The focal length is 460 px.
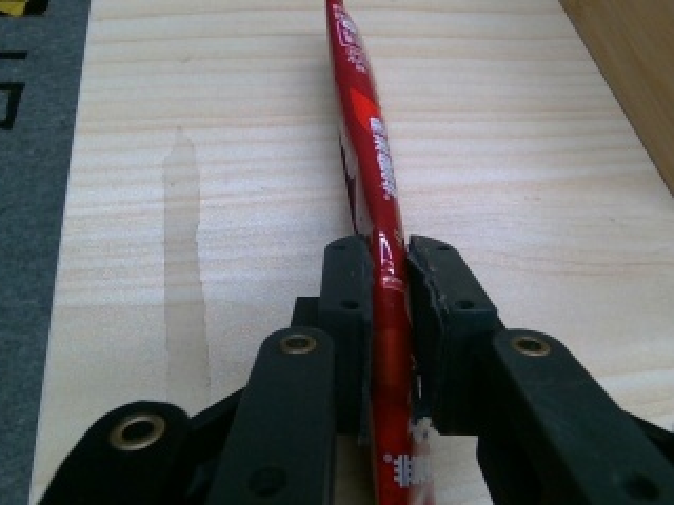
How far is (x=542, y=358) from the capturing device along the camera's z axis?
0.067 m

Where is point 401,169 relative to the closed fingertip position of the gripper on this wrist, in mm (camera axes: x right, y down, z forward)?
(7, -31, 25)

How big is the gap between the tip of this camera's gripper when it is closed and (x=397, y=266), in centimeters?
1.9

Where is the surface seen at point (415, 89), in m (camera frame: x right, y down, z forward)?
(0.026, -0.055, 0.152)

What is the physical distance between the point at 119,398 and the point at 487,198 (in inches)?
4.36

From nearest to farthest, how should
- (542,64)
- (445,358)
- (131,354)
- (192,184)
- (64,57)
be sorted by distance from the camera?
1. (445,358)
2. (131,354)
3. (192,184)
4. (542,64)
5. (64,57)

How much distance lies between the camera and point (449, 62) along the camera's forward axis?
15.9cm

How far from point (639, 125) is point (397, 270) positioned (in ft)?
0.374

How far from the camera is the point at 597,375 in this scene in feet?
0.374

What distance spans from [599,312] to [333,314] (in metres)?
0.085

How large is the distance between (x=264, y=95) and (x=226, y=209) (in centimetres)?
4.3

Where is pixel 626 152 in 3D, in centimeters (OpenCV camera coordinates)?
(9.5, -3.3, 14.7)

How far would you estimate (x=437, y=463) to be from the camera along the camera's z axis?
9.6 cm

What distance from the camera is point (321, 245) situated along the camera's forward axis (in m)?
0.124

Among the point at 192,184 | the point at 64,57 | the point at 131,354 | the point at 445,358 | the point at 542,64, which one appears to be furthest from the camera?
the point at 64,57

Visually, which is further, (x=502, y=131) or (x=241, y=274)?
(x=502, y=131)

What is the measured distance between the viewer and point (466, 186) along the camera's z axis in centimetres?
13.6

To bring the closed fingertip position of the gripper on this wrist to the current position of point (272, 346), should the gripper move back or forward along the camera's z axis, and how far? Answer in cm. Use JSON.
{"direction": "back", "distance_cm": 4.2}

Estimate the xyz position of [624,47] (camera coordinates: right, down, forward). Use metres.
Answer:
(0.097, -0.069, 0.150)

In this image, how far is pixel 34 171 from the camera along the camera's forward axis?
0.840m

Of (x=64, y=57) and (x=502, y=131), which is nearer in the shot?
(x=502, y=131)

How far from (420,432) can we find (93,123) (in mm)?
125

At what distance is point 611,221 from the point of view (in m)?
0.134

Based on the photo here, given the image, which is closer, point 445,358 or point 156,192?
point 445,358

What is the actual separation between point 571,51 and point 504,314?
0.364 ft

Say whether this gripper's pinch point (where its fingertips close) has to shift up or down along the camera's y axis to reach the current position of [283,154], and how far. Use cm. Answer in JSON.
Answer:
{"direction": "up", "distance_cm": 3.6}

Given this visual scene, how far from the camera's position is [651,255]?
0.130 m
